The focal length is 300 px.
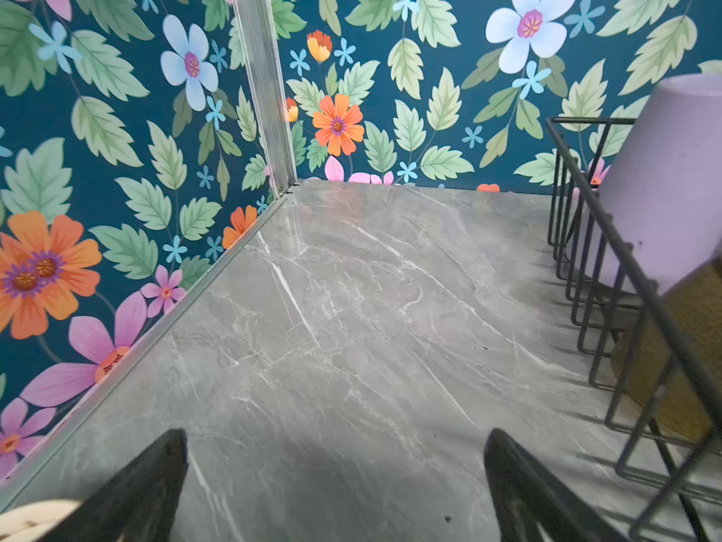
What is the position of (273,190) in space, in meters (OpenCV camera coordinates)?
(-0.168, -0.141, 0.560)

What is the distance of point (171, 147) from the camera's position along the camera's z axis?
34.4cm

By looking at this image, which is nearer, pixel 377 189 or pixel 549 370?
pixel 549 370

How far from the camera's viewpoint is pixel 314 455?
0.626ft

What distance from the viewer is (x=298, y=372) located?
9.27 inches

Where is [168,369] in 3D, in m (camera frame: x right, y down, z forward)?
(-0.162, 0.077, 0.239)

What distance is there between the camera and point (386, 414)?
21.0 centimetres

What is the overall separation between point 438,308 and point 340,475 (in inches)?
6.12

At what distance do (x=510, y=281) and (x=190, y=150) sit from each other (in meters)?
0.40

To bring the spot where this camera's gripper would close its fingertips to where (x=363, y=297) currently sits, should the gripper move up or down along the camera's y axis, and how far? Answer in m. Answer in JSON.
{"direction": "up", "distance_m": 0.027}

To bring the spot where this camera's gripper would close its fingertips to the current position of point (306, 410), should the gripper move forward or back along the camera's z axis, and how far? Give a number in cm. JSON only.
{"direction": "forward", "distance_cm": 12.0}

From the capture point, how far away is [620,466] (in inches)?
6.93

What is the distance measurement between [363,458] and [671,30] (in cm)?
50.7

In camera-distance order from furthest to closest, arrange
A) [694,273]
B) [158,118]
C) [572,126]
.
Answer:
[572,126], [158,118], [694,273]

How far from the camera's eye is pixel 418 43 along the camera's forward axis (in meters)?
0.41

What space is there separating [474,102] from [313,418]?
42.8 cm

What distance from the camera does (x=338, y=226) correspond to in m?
0.40

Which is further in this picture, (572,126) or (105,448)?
(572,126)

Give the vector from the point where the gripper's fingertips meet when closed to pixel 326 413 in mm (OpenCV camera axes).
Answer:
(-17, 42, 118)

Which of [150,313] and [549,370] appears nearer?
[549,370]

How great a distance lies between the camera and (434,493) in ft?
0.58

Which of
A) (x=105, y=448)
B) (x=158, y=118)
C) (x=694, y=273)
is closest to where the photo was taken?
(x=694, y=273)

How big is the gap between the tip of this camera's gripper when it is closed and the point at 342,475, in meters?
0.11

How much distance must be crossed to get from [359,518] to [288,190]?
0.45 meters

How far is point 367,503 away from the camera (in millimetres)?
172

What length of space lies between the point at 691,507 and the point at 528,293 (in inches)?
6.17

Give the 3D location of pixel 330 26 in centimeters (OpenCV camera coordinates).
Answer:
(-4.4, -31.7, 42.2)
